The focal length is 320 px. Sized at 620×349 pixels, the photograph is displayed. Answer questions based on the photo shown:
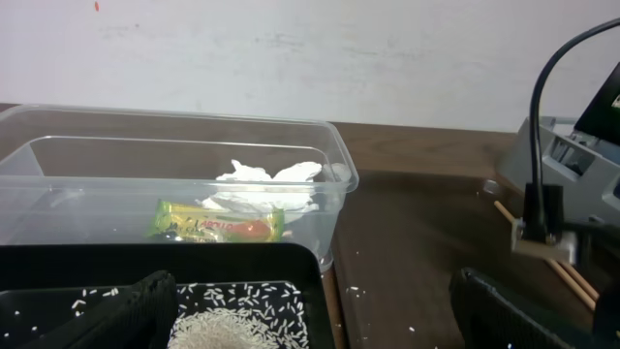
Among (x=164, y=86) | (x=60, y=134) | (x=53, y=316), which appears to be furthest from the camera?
(x=164, y=86)

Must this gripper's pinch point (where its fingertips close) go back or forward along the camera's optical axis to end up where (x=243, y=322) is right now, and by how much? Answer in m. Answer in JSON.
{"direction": "forward", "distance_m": 0.154}

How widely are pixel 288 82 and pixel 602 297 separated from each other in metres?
0.51

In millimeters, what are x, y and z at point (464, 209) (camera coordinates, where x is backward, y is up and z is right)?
(-427, -47, 207)

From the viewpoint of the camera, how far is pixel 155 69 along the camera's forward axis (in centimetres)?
53.0

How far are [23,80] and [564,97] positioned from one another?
103.4 centimetres

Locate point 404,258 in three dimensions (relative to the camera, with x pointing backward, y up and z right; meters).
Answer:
(-0.335, -0.089, 0.098)

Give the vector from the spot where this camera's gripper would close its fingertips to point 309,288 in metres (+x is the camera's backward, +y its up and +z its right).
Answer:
(-0.177, -0.064, -0.001)

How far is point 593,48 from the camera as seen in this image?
627mm

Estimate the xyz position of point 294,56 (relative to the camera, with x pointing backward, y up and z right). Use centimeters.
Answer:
(-55.3, 20.8, -3.2)

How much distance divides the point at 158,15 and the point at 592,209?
0.67 metres

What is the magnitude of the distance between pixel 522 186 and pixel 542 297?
0.23 meters

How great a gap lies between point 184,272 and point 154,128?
0.532 feet

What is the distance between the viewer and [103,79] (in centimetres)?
52.5

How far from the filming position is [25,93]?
0.52 m

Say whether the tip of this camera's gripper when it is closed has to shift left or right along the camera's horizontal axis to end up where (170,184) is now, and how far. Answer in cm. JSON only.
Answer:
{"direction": "left", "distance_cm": 10.6}

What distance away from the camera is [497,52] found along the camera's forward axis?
604 mm

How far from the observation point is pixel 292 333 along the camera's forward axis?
0.25 meters

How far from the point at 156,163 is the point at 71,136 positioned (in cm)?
8.5

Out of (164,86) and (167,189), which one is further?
(164,86)

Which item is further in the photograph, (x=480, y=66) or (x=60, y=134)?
(x=480, y=66)

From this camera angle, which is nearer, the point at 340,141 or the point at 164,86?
the point at 340,141

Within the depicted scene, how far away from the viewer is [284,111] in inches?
23.72

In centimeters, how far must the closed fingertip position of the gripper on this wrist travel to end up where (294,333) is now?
17.8

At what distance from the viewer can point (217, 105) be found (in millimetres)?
577

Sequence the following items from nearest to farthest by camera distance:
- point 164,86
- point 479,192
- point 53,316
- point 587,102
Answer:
point 53,316
point 479,192
point 164,86
point 587,102

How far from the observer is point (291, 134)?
1.173ft
